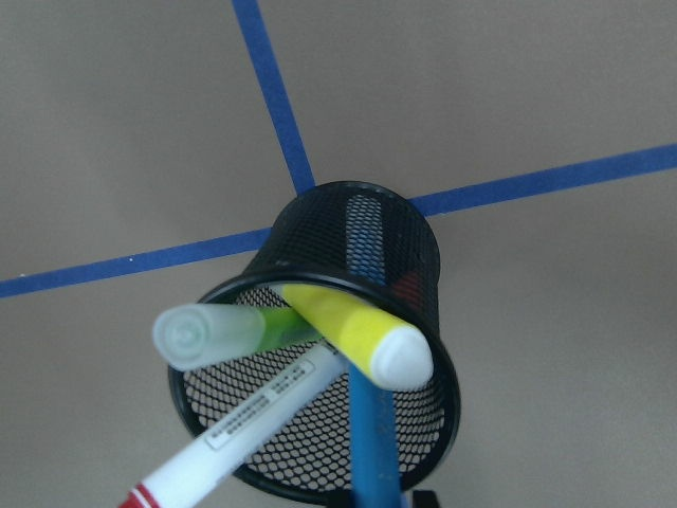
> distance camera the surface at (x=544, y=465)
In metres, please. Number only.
0.264
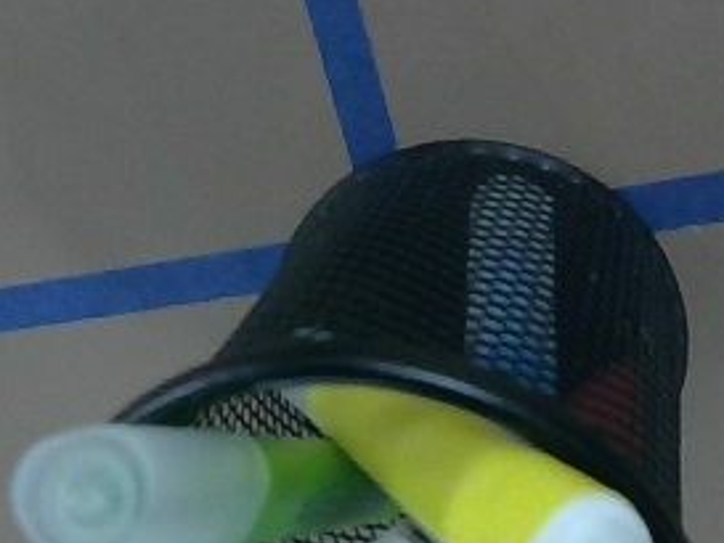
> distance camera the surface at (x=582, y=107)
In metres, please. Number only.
0.219
